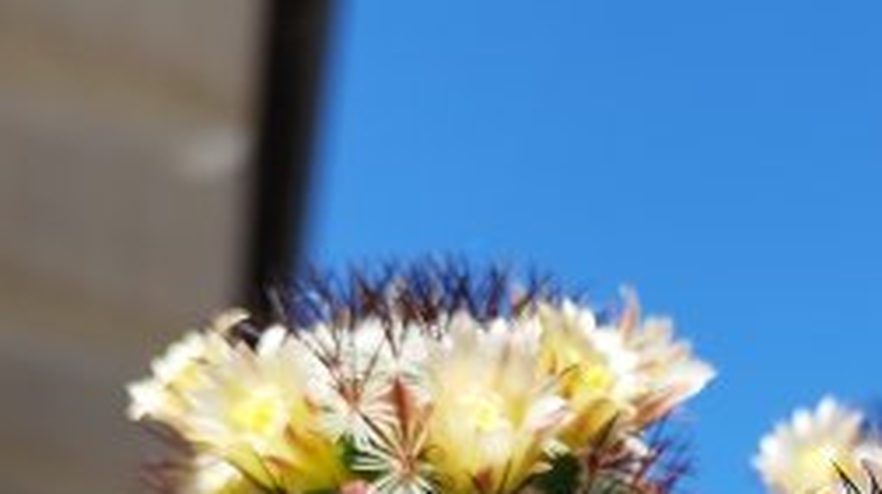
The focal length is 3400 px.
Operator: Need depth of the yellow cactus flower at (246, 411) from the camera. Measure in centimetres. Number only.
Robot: 35.9
